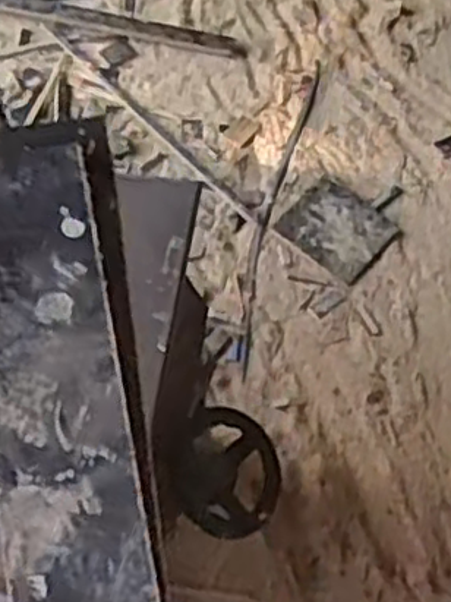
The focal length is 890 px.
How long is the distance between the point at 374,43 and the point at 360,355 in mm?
843

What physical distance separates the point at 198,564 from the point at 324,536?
0.739ft

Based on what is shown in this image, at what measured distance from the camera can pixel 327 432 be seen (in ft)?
5.194

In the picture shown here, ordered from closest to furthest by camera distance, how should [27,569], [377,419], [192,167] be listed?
[27,569] → [377,419] → [192,167]

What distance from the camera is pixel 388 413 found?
5.277ft

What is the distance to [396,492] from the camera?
60.08 inches

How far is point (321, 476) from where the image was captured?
60.12 inches

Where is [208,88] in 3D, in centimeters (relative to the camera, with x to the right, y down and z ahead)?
(-3.8, -48.0, 195.9)

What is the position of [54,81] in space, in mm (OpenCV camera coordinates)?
(-383, -491, 1934)

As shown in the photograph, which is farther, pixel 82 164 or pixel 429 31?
pixel 429 31

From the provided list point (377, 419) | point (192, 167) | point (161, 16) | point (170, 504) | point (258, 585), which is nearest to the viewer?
point (170, 504)

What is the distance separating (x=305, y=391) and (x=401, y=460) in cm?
19.8

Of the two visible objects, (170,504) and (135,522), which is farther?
(170,504)

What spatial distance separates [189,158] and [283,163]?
0.204 m

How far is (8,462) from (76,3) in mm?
1841

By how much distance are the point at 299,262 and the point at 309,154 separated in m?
0.295

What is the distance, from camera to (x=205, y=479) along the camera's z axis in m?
0.927

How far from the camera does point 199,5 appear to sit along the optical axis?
6.910ft

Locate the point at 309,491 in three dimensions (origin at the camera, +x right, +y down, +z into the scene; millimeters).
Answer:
(136, 300, 1510)

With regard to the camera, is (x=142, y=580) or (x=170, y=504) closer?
(x=142, y=580)

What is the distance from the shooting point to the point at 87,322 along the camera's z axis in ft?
1.334

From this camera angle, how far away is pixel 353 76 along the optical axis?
204.1cm

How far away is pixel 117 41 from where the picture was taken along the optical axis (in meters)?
2.010
